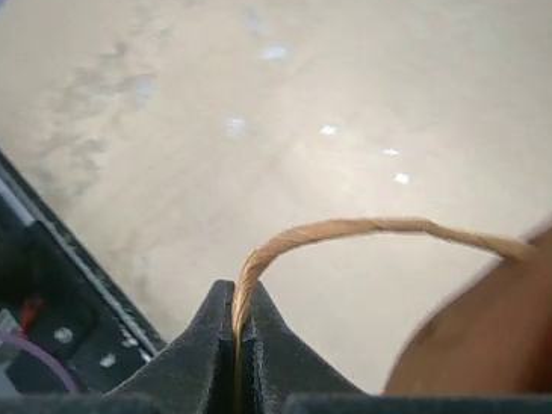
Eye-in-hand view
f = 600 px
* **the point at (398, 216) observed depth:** 44.6 centimeters
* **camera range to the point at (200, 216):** 51.2 centimeters
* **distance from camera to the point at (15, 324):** 55.4 centimeters
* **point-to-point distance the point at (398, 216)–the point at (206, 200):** 16.5 centimeters
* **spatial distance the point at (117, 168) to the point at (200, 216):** 10.5 centimeters
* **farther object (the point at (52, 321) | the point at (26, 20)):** the point at (26, 20)
